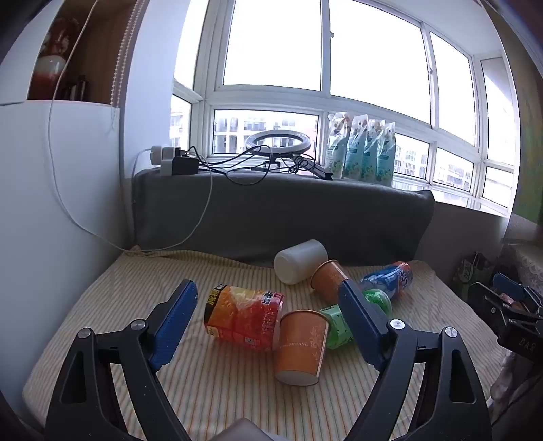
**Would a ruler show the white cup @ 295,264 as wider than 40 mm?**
Yes.

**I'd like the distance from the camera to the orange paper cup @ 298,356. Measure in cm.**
19.5 cm.

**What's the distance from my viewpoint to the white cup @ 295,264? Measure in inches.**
14.9 in.

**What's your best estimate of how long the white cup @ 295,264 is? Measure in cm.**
11.3 cm.

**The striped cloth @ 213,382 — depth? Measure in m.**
0.198 m.

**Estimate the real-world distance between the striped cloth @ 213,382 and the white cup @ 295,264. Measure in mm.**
248 mm.

